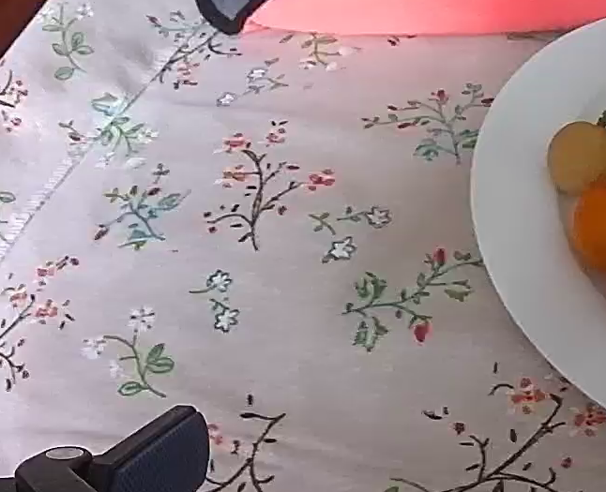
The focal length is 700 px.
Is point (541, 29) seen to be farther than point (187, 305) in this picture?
Yes

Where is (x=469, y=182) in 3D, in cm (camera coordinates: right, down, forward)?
(6.2, -2.4, 25.6)

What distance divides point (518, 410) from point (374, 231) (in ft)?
0.276

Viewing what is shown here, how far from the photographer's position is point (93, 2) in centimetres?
33.7

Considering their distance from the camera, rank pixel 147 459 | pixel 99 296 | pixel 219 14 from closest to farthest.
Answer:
pixel 147 459 → pixel 99 296 → pixel 219 14

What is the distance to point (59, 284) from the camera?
274 mm

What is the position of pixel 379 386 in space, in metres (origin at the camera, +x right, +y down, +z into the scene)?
(0.024, 0.045, 0.218)

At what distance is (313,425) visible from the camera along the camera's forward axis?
0.216m

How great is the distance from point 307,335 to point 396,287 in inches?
1.36

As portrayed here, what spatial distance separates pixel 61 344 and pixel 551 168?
0.192 meters

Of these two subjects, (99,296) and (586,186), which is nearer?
(586,186)

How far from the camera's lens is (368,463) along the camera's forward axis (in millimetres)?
205

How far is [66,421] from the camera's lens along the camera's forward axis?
0.780 feet

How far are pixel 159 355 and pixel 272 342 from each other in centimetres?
4.2

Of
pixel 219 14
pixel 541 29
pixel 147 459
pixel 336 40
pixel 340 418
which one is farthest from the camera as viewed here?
pixel 219 14

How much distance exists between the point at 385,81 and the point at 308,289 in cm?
10.8

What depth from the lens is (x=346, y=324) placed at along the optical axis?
23.2 centimetres

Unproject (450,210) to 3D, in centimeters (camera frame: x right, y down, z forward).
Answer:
(5.4, -1.3, 25.1)

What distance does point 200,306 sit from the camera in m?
0.251

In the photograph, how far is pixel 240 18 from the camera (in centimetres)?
32.4

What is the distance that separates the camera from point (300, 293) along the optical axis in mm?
244

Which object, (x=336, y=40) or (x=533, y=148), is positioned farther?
(x=336, y=40)
